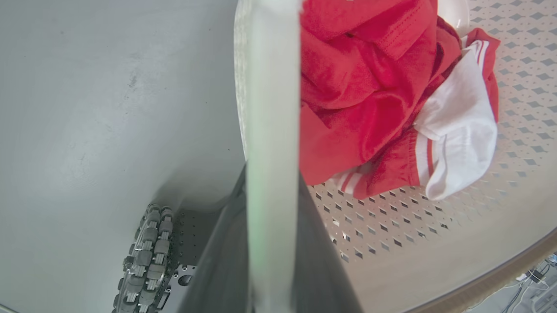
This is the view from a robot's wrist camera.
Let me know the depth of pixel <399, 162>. Estimated at 8.6 inches.
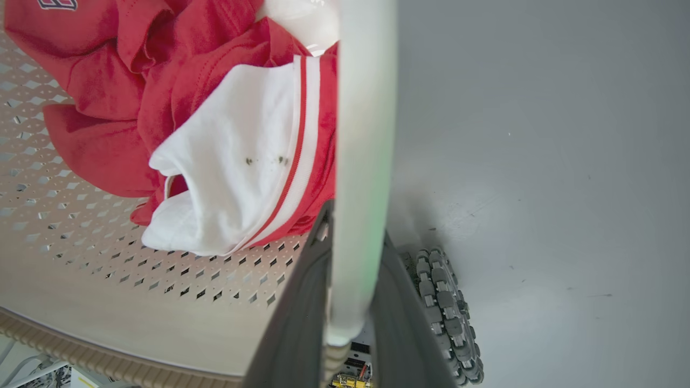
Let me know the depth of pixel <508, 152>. Estimated at 17.3 inches.
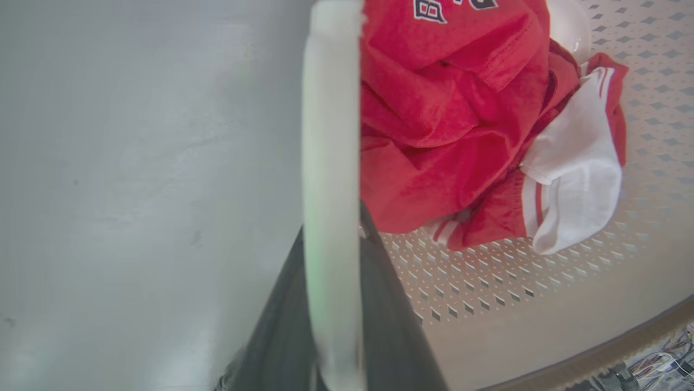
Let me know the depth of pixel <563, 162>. Estimated at 7.4 inches.
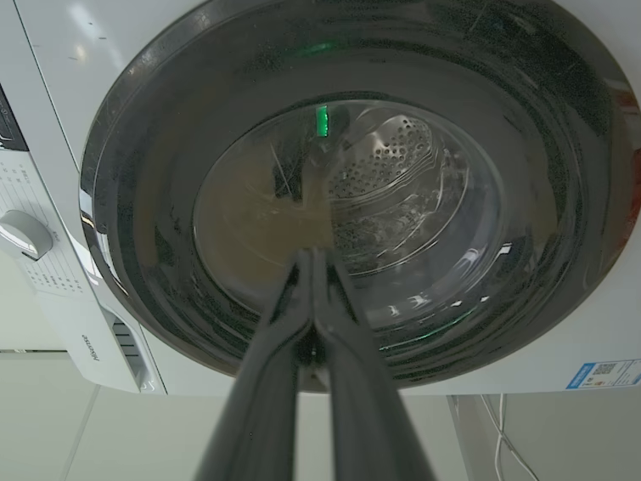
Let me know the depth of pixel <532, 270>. Estimated at 16.7 inches.
